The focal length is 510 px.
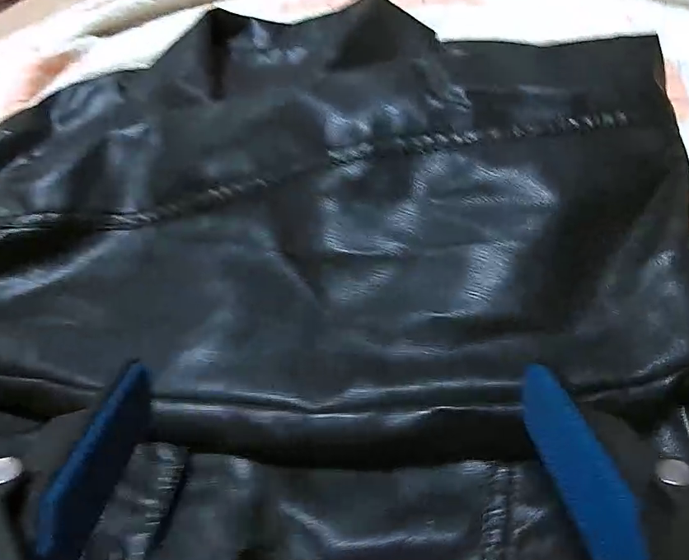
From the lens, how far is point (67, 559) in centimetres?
6.4

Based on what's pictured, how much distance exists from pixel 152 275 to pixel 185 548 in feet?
0.387

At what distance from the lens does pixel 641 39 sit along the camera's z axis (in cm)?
20.5

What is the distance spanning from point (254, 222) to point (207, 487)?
10.7 centimetres

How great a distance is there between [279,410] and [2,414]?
0.131 meters

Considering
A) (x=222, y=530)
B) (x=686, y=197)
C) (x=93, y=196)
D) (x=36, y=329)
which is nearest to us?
(x=222, y=530)

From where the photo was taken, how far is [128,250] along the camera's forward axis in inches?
8.59

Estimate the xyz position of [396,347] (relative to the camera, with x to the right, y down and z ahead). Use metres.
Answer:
(0.016, 0.022, 0.160)

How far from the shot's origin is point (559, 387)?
0.102m

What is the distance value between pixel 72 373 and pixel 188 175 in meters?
0.100

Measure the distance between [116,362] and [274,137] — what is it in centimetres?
11.6

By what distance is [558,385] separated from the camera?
103mm

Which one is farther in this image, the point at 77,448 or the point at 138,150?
the point at 138,150

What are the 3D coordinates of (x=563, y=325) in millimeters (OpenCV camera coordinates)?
(70, 16, 152)

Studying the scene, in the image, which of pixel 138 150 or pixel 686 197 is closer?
pixel 686 197

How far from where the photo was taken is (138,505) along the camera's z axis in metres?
0.148

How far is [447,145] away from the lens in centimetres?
18.7

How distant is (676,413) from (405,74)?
0.176 metres

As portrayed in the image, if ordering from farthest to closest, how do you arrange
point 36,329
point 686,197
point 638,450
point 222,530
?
point 36,329, point 686,197, point 222,530, point 638,450

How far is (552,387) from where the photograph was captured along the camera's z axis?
104mm

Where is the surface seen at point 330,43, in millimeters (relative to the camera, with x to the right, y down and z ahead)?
(-9, -146, 289)

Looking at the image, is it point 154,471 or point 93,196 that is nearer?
point 154,471

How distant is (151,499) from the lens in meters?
0.150
